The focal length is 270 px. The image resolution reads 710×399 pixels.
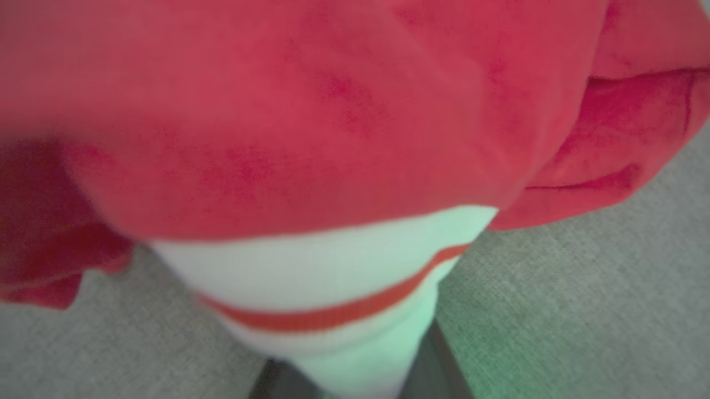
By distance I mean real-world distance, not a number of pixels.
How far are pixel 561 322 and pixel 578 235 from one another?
2.9cm

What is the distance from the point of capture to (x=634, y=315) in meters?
0.09

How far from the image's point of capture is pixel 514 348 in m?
0.08

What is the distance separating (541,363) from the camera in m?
0.08

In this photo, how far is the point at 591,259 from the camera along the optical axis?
89mm

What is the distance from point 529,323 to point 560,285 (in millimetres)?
16

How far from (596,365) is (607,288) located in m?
0.03

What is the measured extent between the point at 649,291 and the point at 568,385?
44mm

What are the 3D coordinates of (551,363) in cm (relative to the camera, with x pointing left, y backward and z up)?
(-6.1, -8.2, -5.1)

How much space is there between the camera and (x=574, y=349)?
83mm

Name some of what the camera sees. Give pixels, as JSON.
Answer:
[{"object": "white sleeve", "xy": [333, 260]}]

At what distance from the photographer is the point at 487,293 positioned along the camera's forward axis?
8.5cm

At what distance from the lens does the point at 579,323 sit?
85mm

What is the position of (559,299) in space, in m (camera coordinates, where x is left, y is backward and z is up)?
(-0.066, -0.086, -0.032)

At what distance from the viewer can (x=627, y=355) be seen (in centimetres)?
8.5
